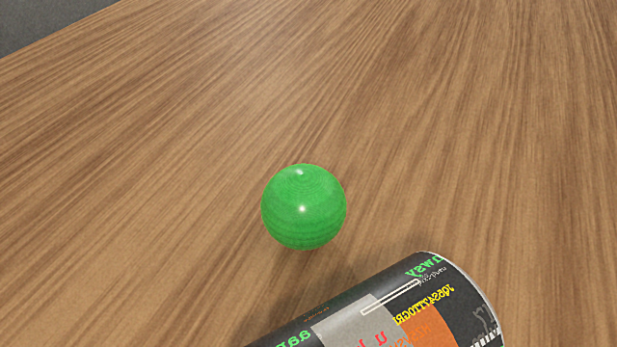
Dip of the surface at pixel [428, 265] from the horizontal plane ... 25°
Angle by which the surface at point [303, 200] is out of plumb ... 55°
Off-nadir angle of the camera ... 46°
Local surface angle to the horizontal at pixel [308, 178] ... 8°
